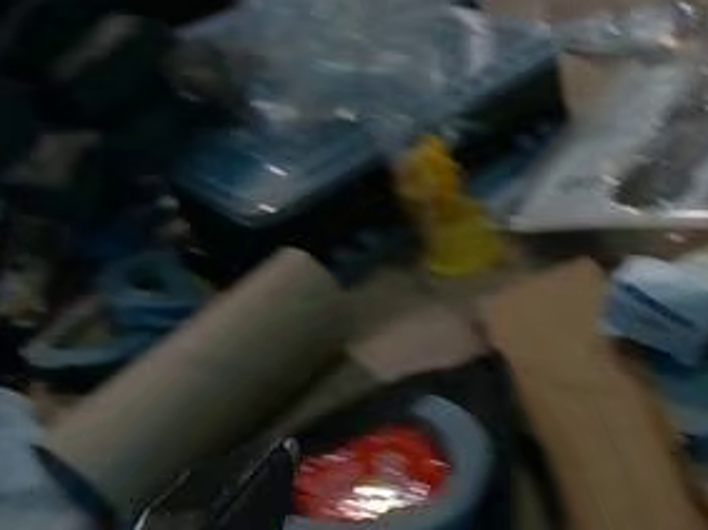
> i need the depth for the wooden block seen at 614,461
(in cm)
26.2
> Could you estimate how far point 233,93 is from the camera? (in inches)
16.2
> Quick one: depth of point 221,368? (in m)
0.326
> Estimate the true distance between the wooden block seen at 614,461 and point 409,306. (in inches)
5.1
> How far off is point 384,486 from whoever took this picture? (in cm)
26.3
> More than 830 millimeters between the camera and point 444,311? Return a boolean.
False
